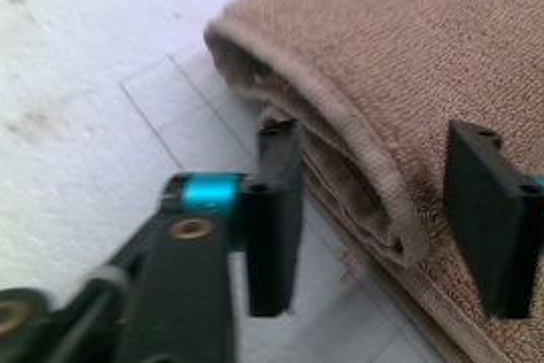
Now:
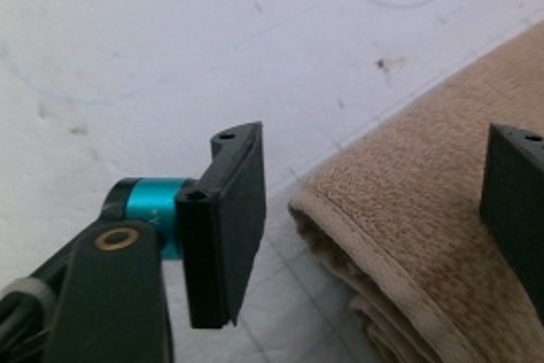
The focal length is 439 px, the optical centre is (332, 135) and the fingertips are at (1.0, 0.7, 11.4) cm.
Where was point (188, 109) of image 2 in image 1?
out of view
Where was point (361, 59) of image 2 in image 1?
out of view
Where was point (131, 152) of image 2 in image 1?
[66, 17]
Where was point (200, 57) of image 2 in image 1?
out of view
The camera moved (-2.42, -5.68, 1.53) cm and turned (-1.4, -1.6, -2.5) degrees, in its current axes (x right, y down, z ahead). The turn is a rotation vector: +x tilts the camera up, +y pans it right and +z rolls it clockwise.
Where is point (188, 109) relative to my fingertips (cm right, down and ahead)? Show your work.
Match in image 1: out of view, so can't triangulate
Depth ≈ 15.6 cm
Right of the camera = (x - centre x) * depth / focal length = (188 - 332) * 15.6 / 439 = -5.1 cm
Down from the camera = (y - centre y) * depth / focal length = (109 - 135) * 15.6 / 439 = -0.9 cm
Offset = (right, down, depth) - fingertips = (-5.1, -0.9, 15.6) - (1.0, 0.7, 11.4) = (-6.1, -1.6, 4.2) cm
Between the fingers? no
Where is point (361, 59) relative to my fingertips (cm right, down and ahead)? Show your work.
Match in image 1: out of view, so can't triangulate
Depth ≈ 18.0 cm
Right of the camera = (x - centre x) * depth / focal length = (361 - 332) * 18.0 / 439 = 1.2 cm
Down from the camera = (y - centre y) * depth / focal length = (59 - 135) * 18.0 / 439 = -3.1 cm
Offset = (right, down, depth) - fingertips = (1.2, -3.1, 18.0) - (1.0, 0.7, 11.4) = (0.2, -3.8, 6.6) cm
Between the fingers? no
